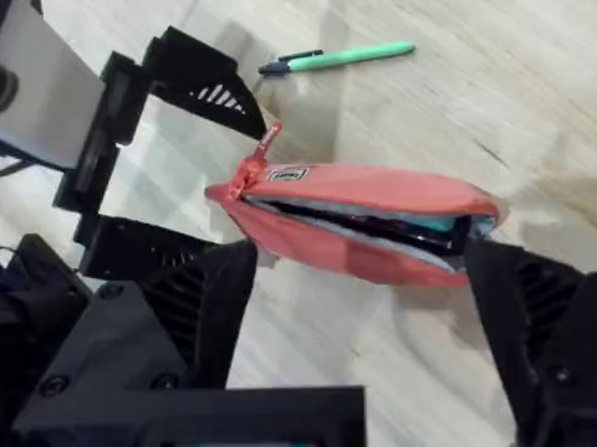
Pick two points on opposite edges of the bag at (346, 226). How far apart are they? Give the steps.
True size ~ 8.5 cm
Opposite edges: (333, 269), (365, 166)
Size in the image = sqrt((365 - 333)**2 + (269 - 166)**2) = 108 px
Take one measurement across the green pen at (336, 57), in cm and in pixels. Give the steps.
True size ~ 14.6 cm
Opposite edges: (258, 69), (415, 47)
Size in the image = sqrt((415 - 258)**2 + (69 - 47)**2) = 159 px
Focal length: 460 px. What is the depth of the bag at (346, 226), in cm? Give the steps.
Depth = focal length * true size / size in the image = 460 * 8.5 / 108 = 36.2 cm
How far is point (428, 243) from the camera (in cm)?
32.6
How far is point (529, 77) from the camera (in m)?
0.356
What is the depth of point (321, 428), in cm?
9.2
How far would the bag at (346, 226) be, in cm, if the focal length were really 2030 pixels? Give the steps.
Depth = focal length * true size / size in the image = 2030 * 8.5 / 108 = 159.8 cm
